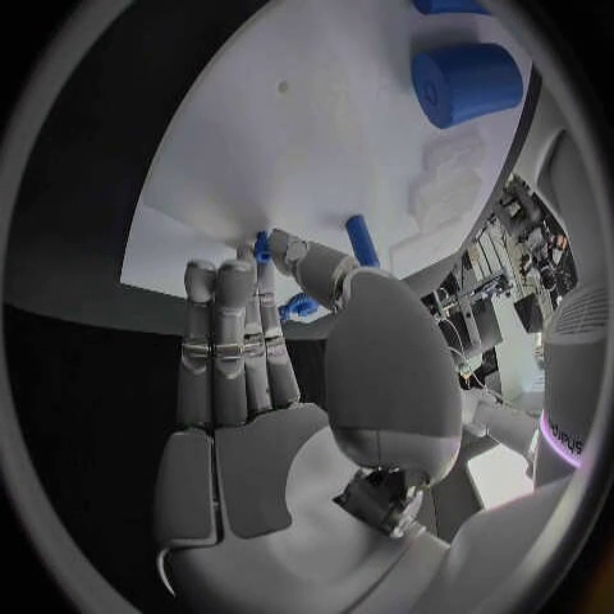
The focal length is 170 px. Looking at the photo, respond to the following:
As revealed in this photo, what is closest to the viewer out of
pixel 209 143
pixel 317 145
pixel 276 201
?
pixel 209 143

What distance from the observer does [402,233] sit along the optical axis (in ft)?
0.592

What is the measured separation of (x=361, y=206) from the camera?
0.133 m

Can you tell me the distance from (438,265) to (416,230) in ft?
0.726

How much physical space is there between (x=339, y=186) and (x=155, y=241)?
14.6 cm

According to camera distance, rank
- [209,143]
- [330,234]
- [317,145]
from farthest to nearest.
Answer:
[330,234] → [317,145] → [209,143]

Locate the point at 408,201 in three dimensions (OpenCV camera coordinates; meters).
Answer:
(0.102, -0.080, 0.135)

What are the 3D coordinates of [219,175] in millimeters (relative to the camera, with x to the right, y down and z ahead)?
(-45, -57, 78)

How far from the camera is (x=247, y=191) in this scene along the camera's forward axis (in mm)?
94

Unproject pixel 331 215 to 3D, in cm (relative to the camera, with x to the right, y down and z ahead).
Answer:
(2.5, -6.1, 13.6)

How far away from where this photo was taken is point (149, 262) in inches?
4.64

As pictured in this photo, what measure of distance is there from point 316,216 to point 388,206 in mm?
70

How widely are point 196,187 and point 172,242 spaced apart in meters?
0.058

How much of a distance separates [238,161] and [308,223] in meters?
0.074

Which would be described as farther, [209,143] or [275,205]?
[275,205]

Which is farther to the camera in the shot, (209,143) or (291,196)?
(291,196)

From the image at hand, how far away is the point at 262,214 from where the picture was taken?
11.5 cm

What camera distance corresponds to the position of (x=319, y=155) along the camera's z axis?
88mm

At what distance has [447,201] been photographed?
0.135 m

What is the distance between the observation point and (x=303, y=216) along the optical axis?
0.427 ft

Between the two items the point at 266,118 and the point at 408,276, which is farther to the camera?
the point at 408,276

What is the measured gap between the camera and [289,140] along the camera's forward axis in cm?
7.6

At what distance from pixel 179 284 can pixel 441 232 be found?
0.333 metres
